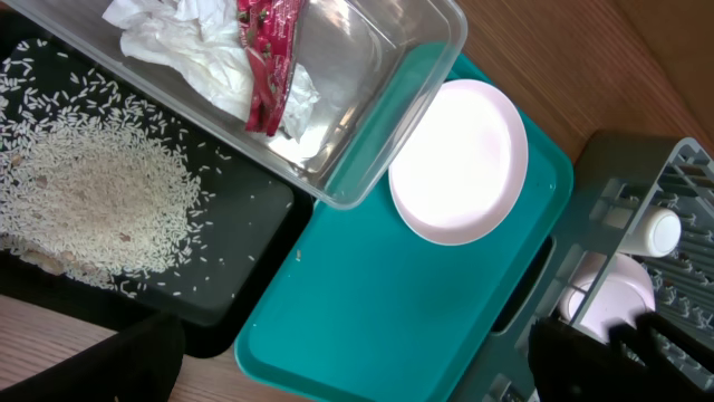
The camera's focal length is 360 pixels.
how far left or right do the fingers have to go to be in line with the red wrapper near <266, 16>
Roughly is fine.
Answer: 7cm to the left
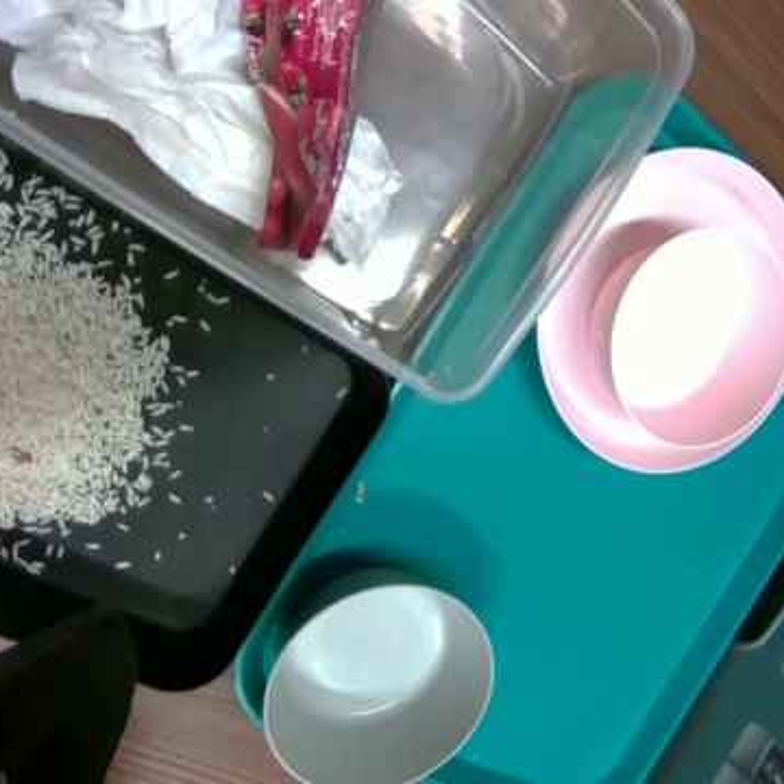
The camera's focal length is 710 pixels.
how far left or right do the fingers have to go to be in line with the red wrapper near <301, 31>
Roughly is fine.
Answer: 7cm to the left
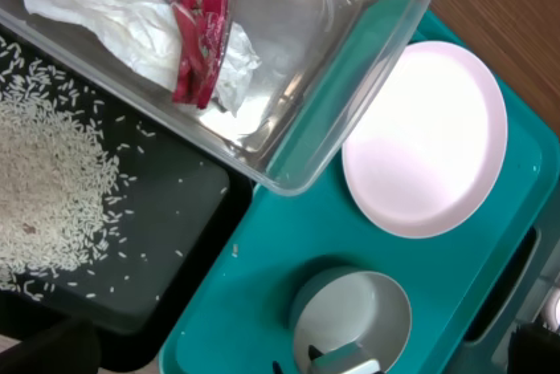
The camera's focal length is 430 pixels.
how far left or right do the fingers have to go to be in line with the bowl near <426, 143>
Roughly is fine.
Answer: 12cm to the right
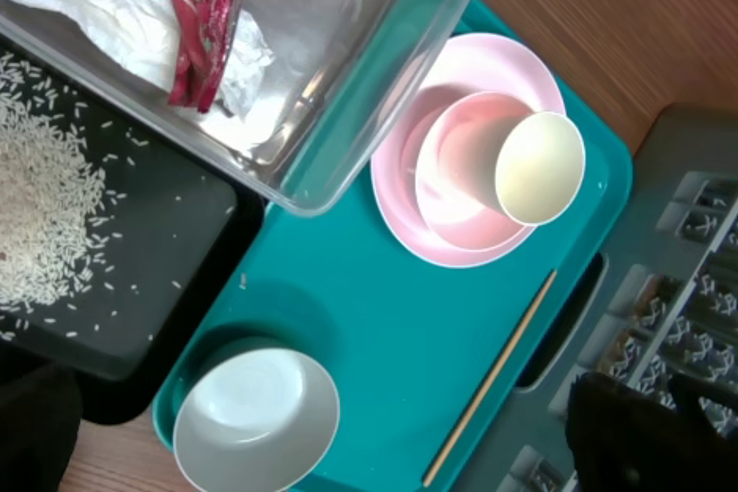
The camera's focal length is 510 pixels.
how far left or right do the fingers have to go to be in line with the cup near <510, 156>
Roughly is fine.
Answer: 12cm to the right
